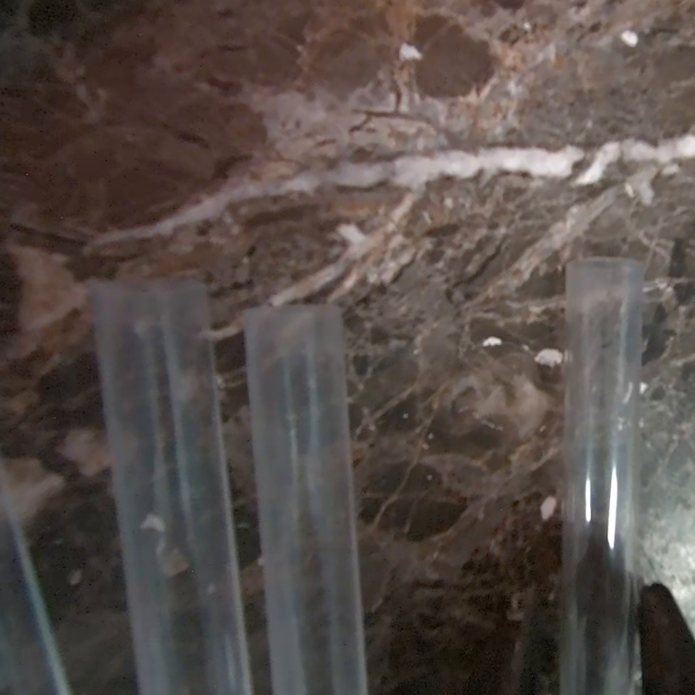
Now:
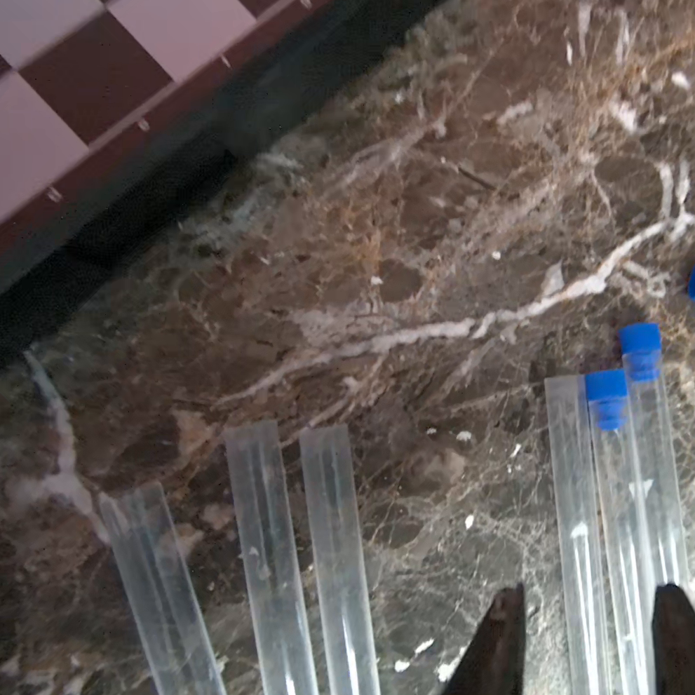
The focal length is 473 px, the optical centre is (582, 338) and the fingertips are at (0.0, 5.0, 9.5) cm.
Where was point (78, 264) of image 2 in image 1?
out of view
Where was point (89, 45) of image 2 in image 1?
out of view
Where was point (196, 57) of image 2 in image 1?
out of view
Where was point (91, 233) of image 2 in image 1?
out of view
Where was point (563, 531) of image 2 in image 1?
out of view
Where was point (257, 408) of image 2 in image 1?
[175, 261]
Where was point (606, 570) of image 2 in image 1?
out of view
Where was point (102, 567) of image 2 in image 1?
out of view
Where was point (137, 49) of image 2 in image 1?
out of view
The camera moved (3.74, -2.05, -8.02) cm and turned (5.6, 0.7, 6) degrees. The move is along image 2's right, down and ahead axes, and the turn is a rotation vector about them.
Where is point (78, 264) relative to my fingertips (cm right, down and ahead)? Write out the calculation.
In image 1: out of view, so can't triangulate
Depth ~ 15.2 cm
Right of the camera ~ -16.3 cm
Down from the camera ~ -2.2 cm
Offset = (right, down, depth) - fingertips = (-16.3, -2.2, 15.2) - (0.0, 5.0, 9.5) = (-16.3, -7.2, 5.7) cm
Between the fingers? no
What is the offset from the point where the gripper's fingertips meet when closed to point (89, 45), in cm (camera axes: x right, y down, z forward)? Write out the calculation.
In image 1: out of view, so can't triangulate
Depth ~ 14.9 cm
Right of the camera ~ -15.6 cm
Down from the camera ~ -8.7 cm
Offset = (right, down, depth) - fingertips = (-15.6, -8.7, 14.9) - (0.0, 5.0, 9.5) = (-15.6, -13.7, 5.4) cm
Between the fingers? no
